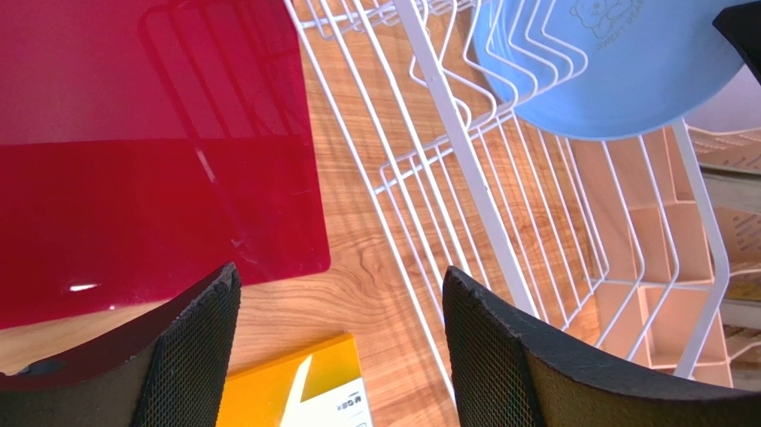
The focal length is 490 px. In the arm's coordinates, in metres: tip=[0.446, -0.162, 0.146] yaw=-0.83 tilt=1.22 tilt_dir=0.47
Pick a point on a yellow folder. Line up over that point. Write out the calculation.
Yellow folder: at (243, 425)
Going straight down, the gripper lands at: (189, 302)
Error right in the image ≈ 0.033 m
Error up in the image ≈ -0.062 m
Image right, in the arm's axes = (cos(yaw), sin(yaw)) = (cos(-0.83), sin(-0.83)) = (0.675, -0.738)
Image up, in the arm's axes = (-sin(yaw), cos(yaw)) = (0.738, 0.675)
Move = error right · image right + error up · image up = 0.033 · (0.675, -0.738) + (-0.062) · (0.738, 0.675) = (-0.023, -0.066) m
Target = tip + move = (0.446, -0.162) + (-0.023, -0.066) = (0.423, -0.228) m
Length of the move = √((-0.023)² + (-0.066)²) = 0.070 m
Already lined up (within 0.02 m)? 0.070 ≥ 0.02, so no
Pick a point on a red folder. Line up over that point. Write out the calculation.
Red folder: at (57, 110)
Going straight down, the gripper lands at: (189, 302)
Error right in the image ≈ -0.074 m
Error up in the image ≈ 0.084 m
Image right, in the arm's axes = (cos(yaw), sin(yaw)) = (cos(-0.83), sin(-0.83)) = (0.675, -0.738)
Image up, in the arm's axes = (-sin(yaw), cos(yaw)) = (0.738, 0.675)
Move = error right · image right + error up · image up = -0.074 · (0.675, -0.738) + 0.084 · (0.738, 0.675) = (0.012, 0.111) m
Target = tip + move = (0.446, -0.162) + (0.012, 0.111) = (0.458, -0.051) m
Length of the move = √(0.012² + 0.111²) = 0.112 m
Already lined up (within 0.02 m)? 0.112 ≥ 0.02, so no
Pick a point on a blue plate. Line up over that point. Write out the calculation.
Blue plate: at (634, 31)
Going straight down, the gripper lands at: (189, 302)
Error right in the image ≈ 0.280 m
Error up in the image ≈ 0.211 m
Image right, in the arm's axes = (cos(yaw), sin(yaw)) = (cos(-0.83), sin(-0.83)) = (0.675, -0.738)
Image up, in the arm's axes = (-sin(yaw), cos(yaw)) = (0.738, 0.675)
Move = error right · image right + error up · image up = 0.280 · (0.675, -0.738) + 0.211 · (0.738, 0.675) = (0.345, -0.064) m
Target = tip + move = (0.446, -0.162) + (0.345, -0.064) = (0.791, -0.226) m
Length of the move = √(0.345² + (-0.064)²) = 0.351 m
Already lined up (within 0.02 m)? 0.351 ≥ 0.02, so no
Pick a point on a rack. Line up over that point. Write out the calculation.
Rack: at (458, 143)
Going straight down, the gripper lands at: (189, 302)
Error right in the image ≈ 0.078 m
Error up in the image ≈ 0.069 m
Image right, in the arm's axes = (cos(yaw), sin(yaw)) = (cos(-0.83), sin(-0.83)) = (0.675, -0.738)
Image up, in the arm's axes = (-sin(yaw), cos(yaw)) = (0.738, 0.675)
Move = error right · image right + error up · image up = 0.078 · (0.675, -0.738) + 0.069 · (0.738, 0.675) = (0.104, -0.011) m
Target = tip + move = (0.446, -0.162) + (0.104, -0.011) = (0.550, -0.173) m
Length of the move = √(0.104² + (-0.011)²) = 0.105 m
Already lined up (within 0.02 m)? 0.105 ≥ 0.02, so no
